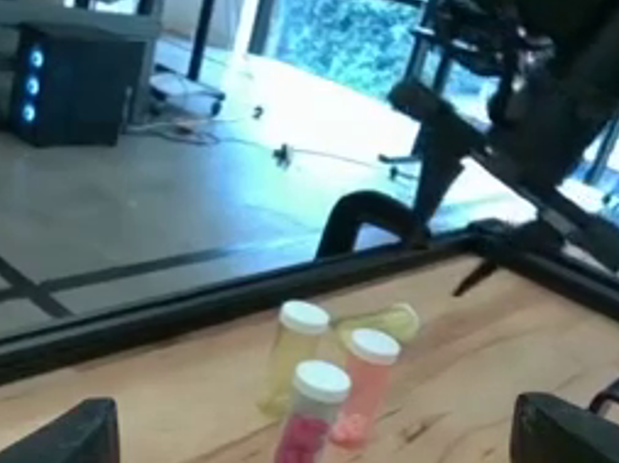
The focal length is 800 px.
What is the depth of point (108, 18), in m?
3.153
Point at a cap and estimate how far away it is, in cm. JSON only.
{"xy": [319, 376], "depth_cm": 37.0}
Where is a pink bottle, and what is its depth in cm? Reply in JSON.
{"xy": [373, 349], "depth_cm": 41.1}
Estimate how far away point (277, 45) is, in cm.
435.9
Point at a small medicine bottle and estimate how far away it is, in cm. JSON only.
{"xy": [302, 319], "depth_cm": 42.0}
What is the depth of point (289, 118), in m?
3.820
